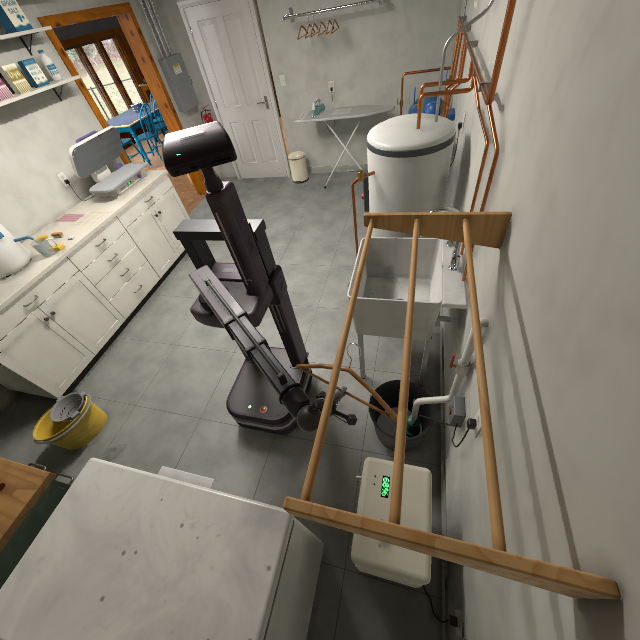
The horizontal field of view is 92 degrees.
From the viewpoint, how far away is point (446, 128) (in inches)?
71.00

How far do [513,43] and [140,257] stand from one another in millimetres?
3208

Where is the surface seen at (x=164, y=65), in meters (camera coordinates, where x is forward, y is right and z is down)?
(3.788, -1.927, -3.154)

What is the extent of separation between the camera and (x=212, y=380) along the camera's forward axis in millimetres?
2469

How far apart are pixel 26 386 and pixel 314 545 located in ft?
8.266

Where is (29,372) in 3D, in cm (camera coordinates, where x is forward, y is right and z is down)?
(223.4, -212.4, 38.4)

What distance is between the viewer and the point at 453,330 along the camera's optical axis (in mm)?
1871

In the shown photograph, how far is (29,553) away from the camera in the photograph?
1060mm

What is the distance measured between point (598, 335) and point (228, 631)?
115.6 centimetres

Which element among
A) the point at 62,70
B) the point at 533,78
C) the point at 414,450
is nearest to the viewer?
the point at 533,78

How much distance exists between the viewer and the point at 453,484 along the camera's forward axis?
1.472 m

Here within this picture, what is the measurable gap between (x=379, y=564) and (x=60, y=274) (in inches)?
112.46

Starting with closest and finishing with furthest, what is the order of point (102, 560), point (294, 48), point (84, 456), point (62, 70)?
point (102, 560)
point (84, 456)
point (62, 70)
point (294, 48)

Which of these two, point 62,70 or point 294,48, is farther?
point 294,48

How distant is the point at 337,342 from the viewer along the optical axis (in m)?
2.535

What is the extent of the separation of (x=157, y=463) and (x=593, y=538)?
2.318 meters

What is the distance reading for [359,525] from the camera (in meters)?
0.472

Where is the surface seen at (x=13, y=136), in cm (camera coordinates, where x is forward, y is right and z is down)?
(249.2, -249.9, -149.6)

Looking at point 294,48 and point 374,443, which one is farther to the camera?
point 294,48

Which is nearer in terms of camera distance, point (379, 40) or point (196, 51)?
point (379, 40)

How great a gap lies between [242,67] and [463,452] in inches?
191.51

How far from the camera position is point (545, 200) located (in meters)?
0.712

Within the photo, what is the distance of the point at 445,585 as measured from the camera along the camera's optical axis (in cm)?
140.6
